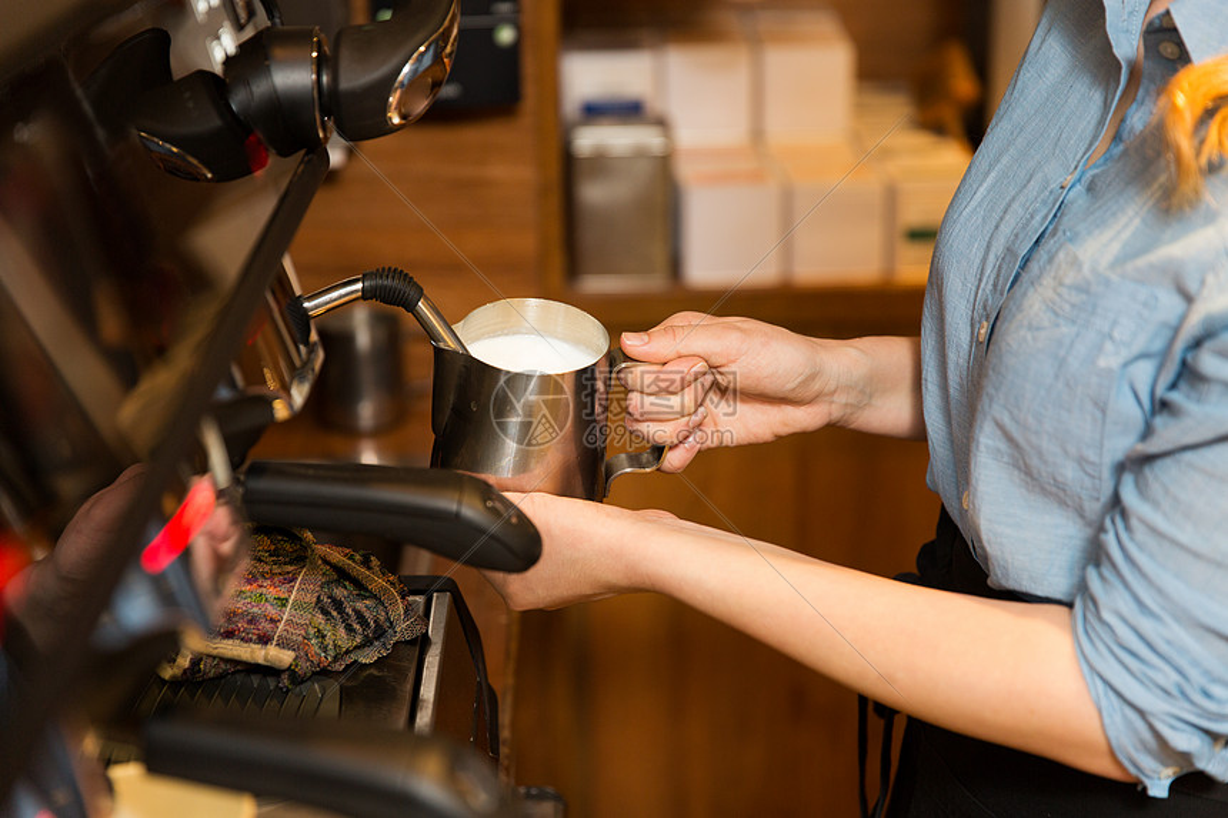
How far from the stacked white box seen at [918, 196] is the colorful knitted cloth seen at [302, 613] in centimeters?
97.4
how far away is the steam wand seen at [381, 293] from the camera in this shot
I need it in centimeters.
99.5
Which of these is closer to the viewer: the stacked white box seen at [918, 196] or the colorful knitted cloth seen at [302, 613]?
colorful knitted cloth
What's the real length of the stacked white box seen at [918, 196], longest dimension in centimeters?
15.5
